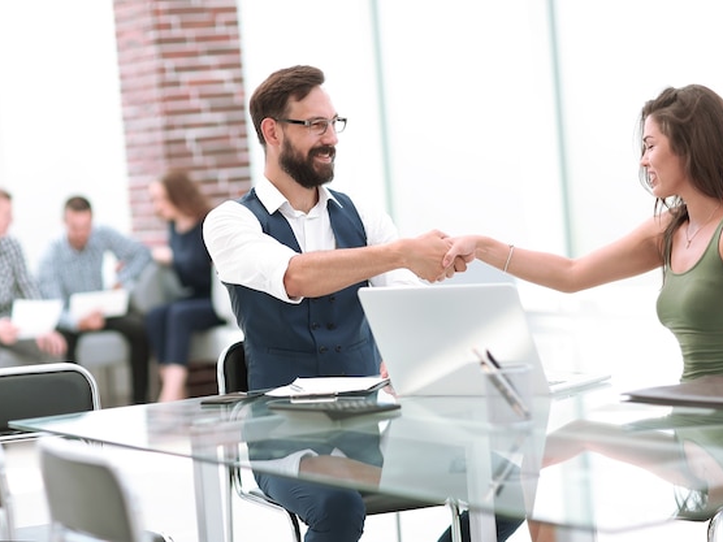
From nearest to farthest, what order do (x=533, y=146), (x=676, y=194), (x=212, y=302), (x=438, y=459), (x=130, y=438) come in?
(x=438, y=459), (x=130, y=438), (x=676, y=194), (x=533, y=146), (x=212, y=302)

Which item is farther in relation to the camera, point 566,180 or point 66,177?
point 66,177

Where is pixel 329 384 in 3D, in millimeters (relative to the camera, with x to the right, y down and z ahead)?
(-67, 236, 2635)

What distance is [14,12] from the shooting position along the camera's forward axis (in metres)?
7.57

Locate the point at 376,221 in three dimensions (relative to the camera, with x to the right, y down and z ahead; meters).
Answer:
(0.04, -0.14, 3.46)

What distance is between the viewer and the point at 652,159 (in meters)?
2.88

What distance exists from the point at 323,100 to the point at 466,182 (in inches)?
139

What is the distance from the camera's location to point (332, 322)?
3.20 meters

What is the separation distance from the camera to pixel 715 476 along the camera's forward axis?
5.53 feet

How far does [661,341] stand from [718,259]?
8.98ft

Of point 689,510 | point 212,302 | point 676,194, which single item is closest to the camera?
point 689,510

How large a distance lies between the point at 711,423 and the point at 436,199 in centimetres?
513

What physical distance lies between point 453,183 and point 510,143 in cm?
66

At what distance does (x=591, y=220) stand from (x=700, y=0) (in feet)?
3.93

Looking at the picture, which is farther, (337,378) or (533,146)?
(533,146)

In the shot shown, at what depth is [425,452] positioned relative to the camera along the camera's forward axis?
1958 mm

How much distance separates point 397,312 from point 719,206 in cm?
89

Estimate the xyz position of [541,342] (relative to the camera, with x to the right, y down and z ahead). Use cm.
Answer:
(88, 35, 617)

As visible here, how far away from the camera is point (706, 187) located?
2.84 m

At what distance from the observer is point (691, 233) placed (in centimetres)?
291

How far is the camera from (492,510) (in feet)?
5.23

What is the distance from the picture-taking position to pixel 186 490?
222 inches

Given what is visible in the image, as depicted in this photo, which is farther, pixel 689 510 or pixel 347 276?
pixel 347 276
